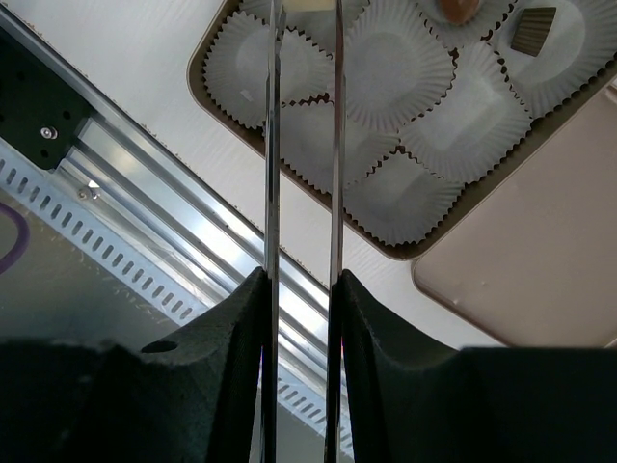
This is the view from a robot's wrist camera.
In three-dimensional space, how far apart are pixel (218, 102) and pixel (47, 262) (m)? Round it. 0.24 m
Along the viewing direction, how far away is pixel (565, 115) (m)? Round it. 0.21 m
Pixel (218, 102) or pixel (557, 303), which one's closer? pixel (218, 102)
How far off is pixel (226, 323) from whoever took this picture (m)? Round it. 0.09 m
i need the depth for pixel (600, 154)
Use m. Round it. 0.25 m
